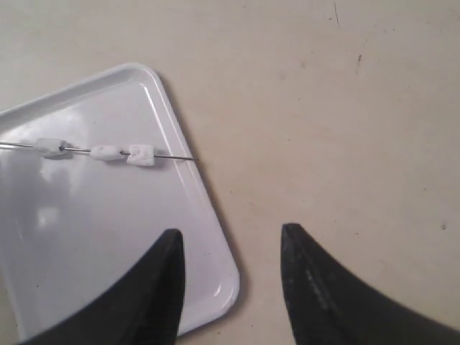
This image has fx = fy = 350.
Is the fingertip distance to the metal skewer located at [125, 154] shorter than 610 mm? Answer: yep
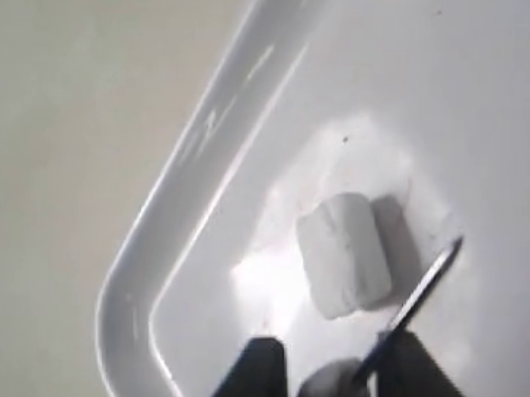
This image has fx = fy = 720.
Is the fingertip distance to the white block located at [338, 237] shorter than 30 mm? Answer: nope
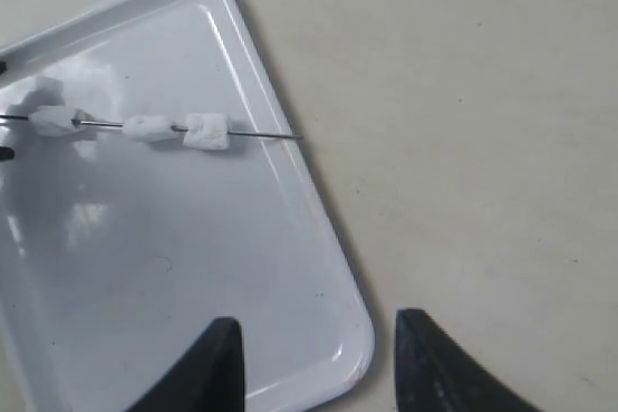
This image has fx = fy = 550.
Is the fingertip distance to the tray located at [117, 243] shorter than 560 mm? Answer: yep
